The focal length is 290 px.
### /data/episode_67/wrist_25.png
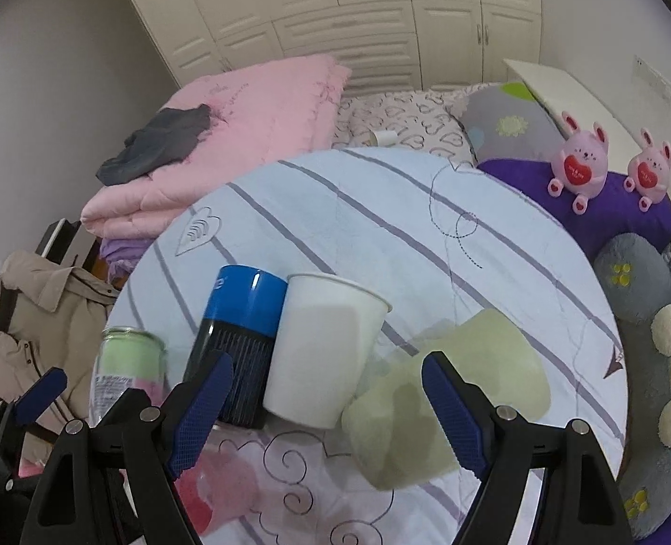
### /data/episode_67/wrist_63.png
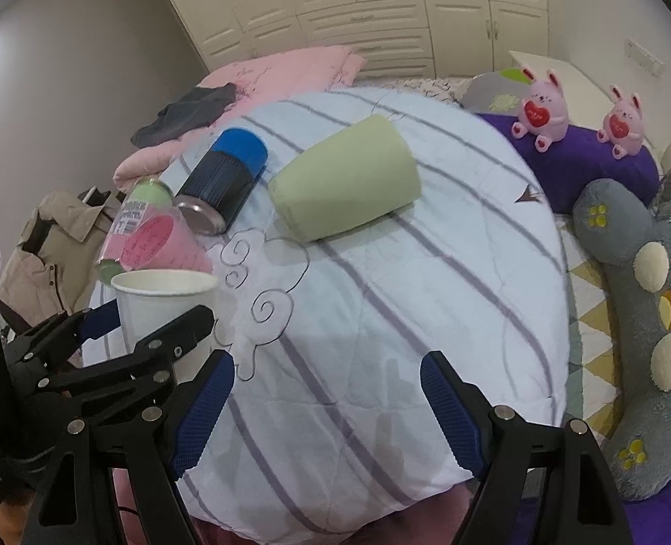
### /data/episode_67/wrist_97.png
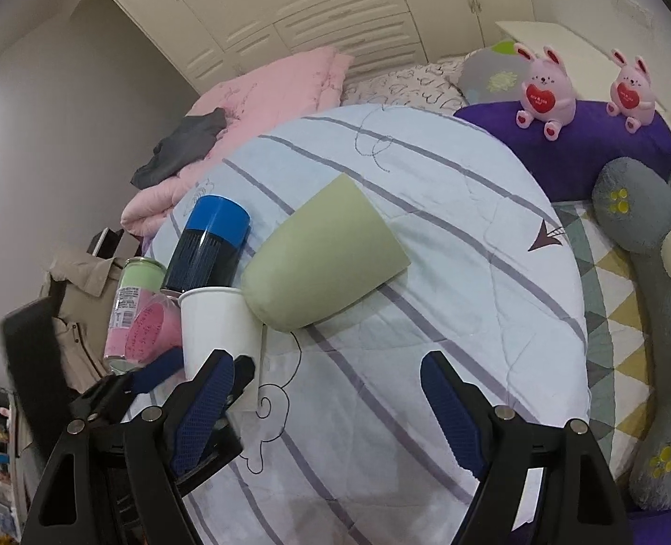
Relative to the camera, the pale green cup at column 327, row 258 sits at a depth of seven inches.
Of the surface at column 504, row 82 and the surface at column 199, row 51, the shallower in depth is the surface at column 504, row 82.
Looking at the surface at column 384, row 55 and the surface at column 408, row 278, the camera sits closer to the surface at column 408, row 278.
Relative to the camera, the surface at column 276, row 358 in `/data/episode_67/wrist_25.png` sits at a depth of seven inches.
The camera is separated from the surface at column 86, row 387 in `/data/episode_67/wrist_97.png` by twenty-three inches.
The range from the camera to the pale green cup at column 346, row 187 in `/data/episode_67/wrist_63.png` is eight inches.
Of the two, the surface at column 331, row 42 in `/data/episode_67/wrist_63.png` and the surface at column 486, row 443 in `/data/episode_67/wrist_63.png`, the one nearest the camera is the surface at column 486, row 443 in `/data/episode_67/wrist_63.png`.
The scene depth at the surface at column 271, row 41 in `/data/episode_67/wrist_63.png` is fifty-seven inches.
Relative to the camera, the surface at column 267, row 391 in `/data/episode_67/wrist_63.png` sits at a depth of seven inches.
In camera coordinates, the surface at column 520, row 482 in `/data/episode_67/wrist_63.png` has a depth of two inches.
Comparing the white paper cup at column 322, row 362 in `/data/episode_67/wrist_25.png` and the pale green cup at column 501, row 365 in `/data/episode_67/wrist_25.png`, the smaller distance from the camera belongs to the pale green cup.
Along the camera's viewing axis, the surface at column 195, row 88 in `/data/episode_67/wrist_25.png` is forty-two inches out.
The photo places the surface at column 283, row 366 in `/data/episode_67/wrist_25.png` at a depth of six inches.
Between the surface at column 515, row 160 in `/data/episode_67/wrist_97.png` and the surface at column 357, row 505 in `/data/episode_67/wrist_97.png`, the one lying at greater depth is the surface at column 515, row 160 in `/data/episode_67/wrist_97.png`.
